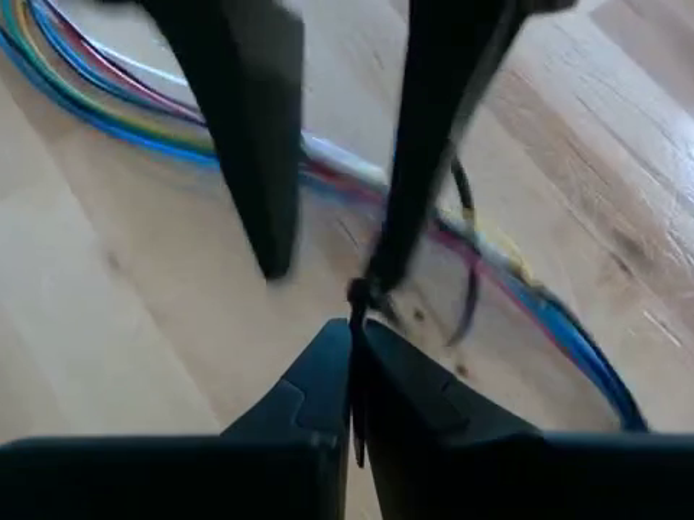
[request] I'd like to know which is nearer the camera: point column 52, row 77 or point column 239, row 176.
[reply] Point column 239, row 176
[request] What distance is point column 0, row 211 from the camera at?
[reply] Roughly 17.9 centimetres
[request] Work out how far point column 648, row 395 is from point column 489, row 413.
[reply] Roughly 17.0 centimetres
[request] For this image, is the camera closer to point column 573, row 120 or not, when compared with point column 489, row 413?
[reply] No
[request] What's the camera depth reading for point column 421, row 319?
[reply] Roughly 19.2 centimetres
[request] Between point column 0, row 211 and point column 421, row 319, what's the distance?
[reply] Roughly 17.6 centimetres
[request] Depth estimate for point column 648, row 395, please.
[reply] Roughly 19.7 centimetres
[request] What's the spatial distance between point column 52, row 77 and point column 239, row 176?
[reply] Roughly 15.5 centimetres
